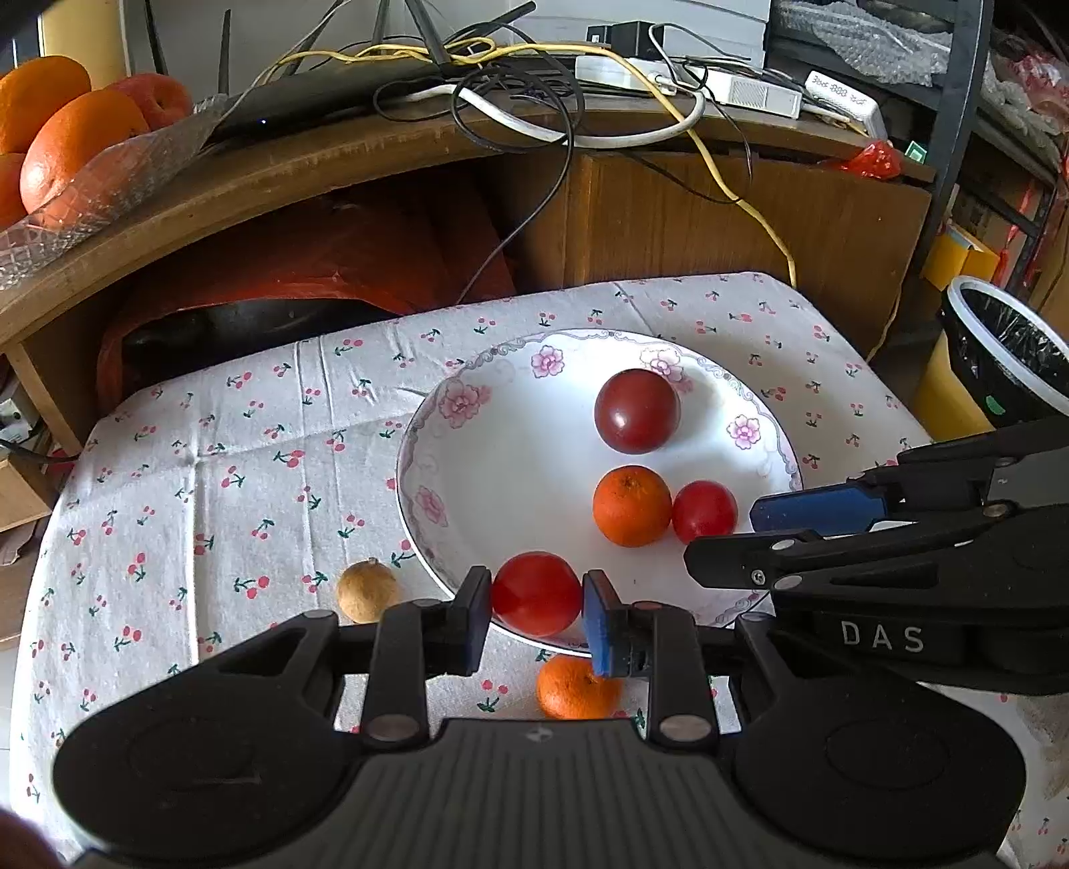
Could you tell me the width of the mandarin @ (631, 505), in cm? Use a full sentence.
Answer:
Measured across, the mandarin @ (631, 505) comes to 3.4 centimeters.
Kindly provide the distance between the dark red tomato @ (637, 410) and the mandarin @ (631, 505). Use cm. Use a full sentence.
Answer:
Between the dark red tomato @ (637, 410) and the mandarin @ (631, 505), the distance is 5.0 centimeters.
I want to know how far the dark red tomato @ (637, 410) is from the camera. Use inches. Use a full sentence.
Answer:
The dark red tomato @ (637, 410) is at a depth of 8.9 inches.
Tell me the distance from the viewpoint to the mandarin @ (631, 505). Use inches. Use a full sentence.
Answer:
In this image, the depth of the mandarin @ (631, 505) is roughly 7.8 inches.
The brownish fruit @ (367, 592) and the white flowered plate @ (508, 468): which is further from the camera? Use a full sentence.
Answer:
From the camera's viewpoint, the farther of the brownish fruit @ (367, 592) and the white flowered plate @ (508, 468) is the white flowered plate.
